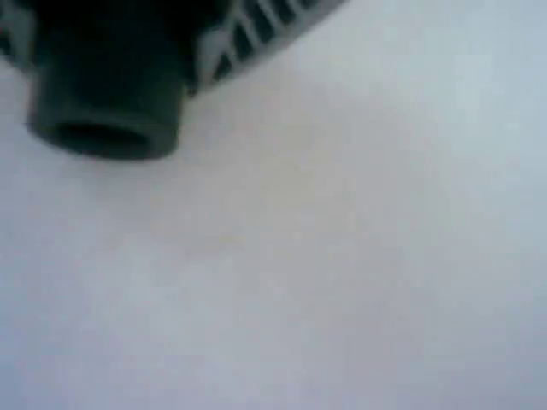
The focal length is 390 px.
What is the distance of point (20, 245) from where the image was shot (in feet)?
0.518

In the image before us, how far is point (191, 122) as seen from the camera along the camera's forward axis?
0.143 metres

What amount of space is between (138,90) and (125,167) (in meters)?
0.079

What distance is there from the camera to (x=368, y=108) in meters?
0.136

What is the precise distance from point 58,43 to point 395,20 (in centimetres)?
10.4

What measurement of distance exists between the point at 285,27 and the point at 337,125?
65 millimetres

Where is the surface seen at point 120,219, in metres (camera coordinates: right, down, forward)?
(-0.058, 0.008, 0.152)

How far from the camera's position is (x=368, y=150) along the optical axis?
0.139 meters

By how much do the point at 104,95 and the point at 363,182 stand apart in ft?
0.314

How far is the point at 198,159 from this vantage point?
0.475 ft

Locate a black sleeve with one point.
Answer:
(107, 94)

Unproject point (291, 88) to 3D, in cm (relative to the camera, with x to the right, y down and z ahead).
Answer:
(0.8, -3.9, 13.7)

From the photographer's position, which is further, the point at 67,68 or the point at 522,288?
the point at 522,288

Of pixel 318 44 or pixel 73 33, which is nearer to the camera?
pixel 73 33

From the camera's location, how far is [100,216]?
153 millimetres

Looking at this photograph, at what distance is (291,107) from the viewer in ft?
0.454

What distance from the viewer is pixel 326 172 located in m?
0.142
